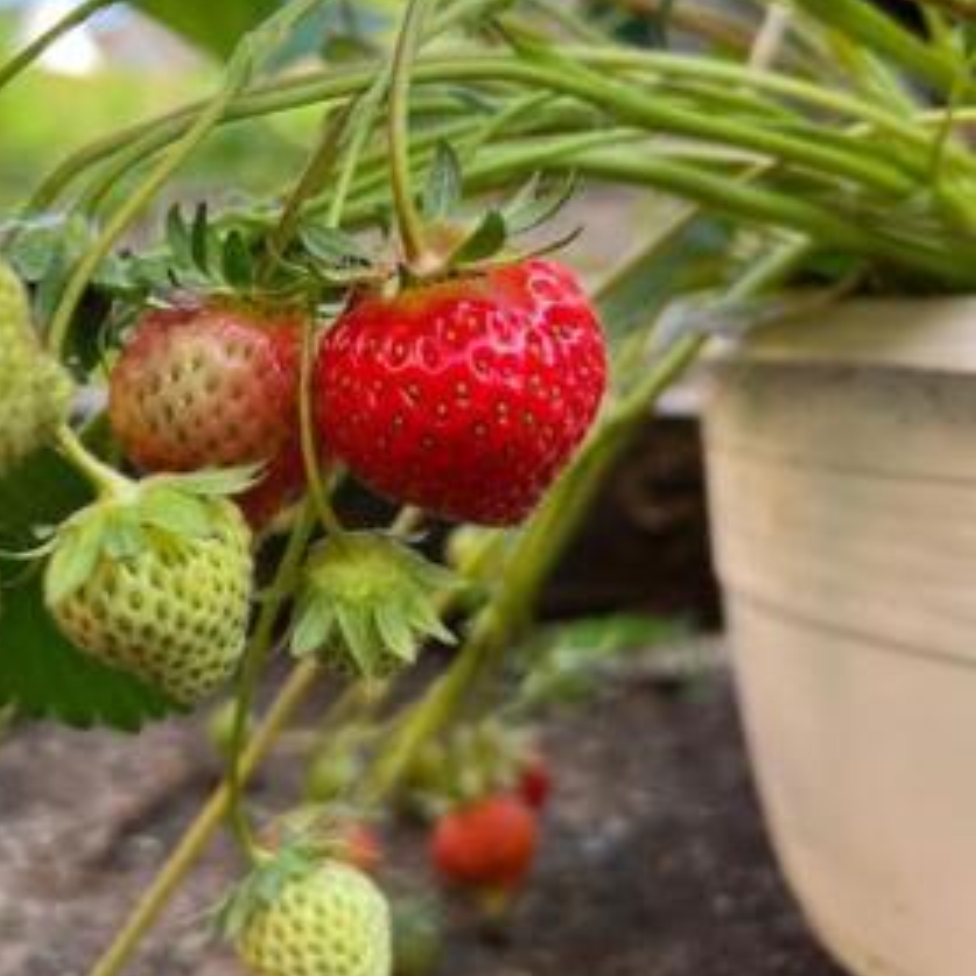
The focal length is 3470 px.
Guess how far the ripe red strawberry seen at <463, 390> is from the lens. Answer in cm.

38.2 centimetres

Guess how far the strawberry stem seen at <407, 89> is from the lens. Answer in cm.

41.2 centimetres

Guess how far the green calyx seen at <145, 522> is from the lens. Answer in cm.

37.6 centimetres

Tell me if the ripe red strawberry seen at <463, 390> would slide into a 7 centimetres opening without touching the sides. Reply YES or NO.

YES

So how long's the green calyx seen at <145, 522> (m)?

0.024 metres

